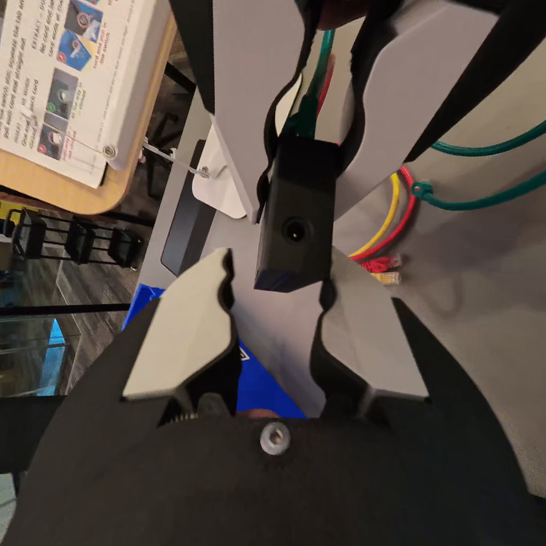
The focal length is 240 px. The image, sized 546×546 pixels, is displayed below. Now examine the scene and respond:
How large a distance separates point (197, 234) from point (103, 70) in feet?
0.81

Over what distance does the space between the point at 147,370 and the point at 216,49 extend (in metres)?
0.09

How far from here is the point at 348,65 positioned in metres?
0.29

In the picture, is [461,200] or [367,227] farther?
[367,227]

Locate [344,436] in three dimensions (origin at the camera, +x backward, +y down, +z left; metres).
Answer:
(-0.050, 0.033, -0.015)

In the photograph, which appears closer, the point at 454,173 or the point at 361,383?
the point at 361,383

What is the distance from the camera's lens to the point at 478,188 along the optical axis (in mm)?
207

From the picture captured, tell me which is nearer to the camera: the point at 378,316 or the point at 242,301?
the point at 378,316

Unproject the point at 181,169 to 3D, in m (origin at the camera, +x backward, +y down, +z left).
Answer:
(-0.491, -0.209, 0.184)

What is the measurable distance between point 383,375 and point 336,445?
24 mm

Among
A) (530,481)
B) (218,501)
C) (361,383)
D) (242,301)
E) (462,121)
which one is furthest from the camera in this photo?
(242,301)

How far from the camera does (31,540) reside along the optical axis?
0.04 m

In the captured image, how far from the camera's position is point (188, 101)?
1.84 meters

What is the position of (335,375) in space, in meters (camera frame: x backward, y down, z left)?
(-0.068, 0.028, -0.018)

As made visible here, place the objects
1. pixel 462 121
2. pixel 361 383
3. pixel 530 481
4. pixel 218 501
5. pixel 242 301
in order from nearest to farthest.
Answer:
pixel 218 501
pixel 361 383
pixel 530 481
pixel 462 121
pixel 242 301

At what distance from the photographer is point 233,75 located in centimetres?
7.4

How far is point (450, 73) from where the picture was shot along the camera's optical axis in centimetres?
6.6

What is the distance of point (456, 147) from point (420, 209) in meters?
0.06

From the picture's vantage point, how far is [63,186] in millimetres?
264

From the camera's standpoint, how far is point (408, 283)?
23.5 centimetres

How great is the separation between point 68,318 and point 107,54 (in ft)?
12.24

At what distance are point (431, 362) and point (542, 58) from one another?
286mm

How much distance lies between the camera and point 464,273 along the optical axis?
8.23 inches
